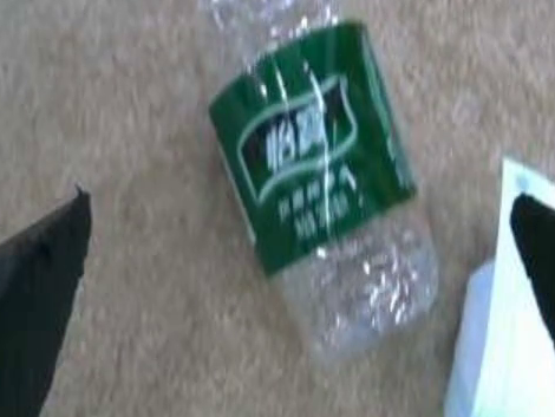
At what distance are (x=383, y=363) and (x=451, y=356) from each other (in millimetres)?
35

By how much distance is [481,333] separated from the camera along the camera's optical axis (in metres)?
0.23

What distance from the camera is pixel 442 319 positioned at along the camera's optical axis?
26.2cm

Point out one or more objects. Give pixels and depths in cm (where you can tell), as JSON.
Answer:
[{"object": "clear bottle", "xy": [307, 157]}, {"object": "folded white tissue", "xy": [515, 369], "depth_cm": 23.0}]

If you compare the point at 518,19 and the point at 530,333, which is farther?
the point at 518,19

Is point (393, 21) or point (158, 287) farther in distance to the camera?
point (393, 21)

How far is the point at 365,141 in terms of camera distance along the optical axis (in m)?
0.20

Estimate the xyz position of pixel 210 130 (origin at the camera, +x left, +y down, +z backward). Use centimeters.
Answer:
(2.9, -2.5, -24.5)

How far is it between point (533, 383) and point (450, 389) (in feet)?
0.12

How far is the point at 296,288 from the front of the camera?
217 mm

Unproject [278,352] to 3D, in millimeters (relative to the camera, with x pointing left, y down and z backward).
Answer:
(0, 44, -234)

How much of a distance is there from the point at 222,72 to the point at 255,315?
7.9 cm

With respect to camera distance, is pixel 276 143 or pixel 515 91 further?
pixel 515 91

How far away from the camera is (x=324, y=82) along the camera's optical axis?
0.20 meters

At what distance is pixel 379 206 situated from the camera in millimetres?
208

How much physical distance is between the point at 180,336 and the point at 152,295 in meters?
0.02

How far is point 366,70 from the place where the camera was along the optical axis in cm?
21.1

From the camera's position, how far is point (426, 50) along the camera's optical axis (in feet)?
0.96
